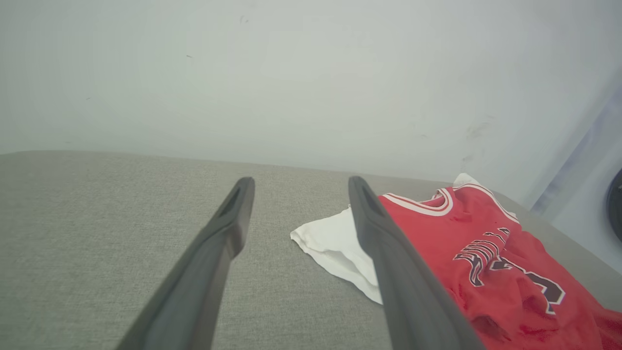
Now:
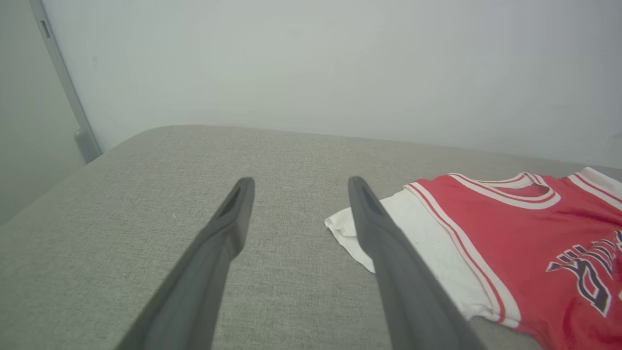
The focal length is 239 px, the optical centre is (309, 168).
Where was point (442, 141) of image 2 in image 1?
[336, 165]
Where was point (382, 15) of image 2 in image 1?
[273, 50]
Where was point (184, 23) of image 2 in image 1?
[53, 35]
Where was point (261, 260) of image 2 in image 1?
[95, 313]
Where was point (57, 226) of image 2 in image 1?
out of view
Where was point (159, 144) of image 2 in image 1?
out of view
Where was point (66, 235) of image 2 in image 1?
out of view
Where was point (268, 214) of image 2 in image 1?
[117, 257]
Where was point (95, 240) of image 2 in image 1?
out of view
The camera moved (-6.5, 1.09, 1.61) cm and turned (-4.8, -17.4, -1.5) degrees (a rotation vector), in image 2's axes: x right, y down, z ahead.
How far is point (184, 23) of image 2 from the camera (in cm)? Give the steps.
In image 1: (53, 35)
Lens distortion: too large to triangulate
Depth by eye ≈ 51.1 cm
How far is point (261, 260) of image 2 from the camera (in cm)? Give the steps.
In image 1: (95, 313)
Lens distortion: too large to triangulate
Depth by eye ≈ 21.0 cm
